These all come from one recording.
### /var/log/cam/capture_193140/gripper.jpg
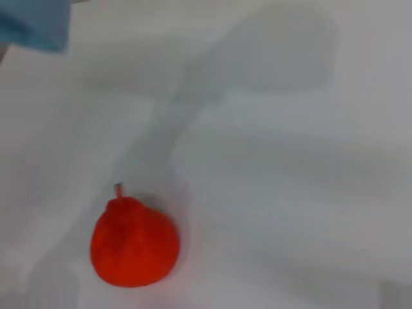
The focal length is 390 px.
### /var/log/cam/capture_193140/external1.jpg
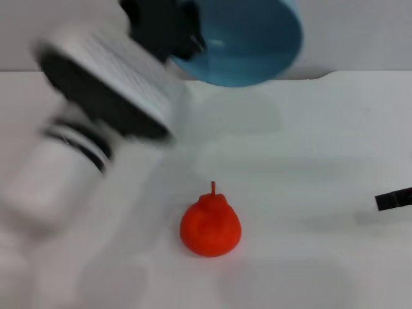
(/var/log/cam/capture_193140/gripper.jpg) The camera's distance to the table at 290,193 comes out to 32 cm.
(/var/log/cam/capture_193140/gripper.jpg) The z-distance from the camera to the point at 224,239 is 34 cm.
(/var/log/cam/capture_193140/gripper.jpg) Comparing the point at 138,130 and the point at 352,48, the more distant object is the point at 138,130.
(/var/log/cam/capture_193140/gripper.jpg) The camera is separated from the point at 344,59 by 34 cm.
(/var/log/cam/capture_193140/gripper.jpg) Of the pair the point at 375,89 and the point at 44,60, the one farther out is the point at 44,60.
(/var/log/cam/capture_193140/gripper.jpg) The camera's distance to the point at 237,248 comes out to 33 cm.
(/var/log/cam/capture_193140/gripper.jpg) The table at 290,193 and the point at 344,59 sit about 13 cm from each other.
